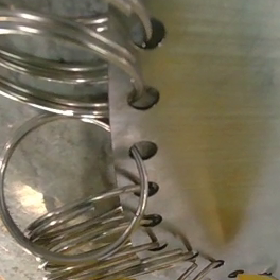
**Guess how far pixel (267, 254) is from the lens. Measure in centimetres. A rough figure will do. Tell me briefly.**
Pixel (267, 254) lies at roughly 9 cm from the camera.

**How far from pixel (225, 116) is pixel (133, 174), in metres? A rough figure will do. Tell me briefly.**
Pixel (225, 116) lies at a distance from pixel (133, 174) of about 0.02 m.

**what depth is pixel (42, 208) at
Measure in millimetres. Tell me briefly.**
In this image, the depth of pixel (42, 208) is roughly 79 mm.

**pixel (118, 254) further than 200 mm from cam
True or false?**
False.

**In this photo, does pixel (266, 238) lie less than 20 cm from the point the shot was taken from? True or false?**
True.

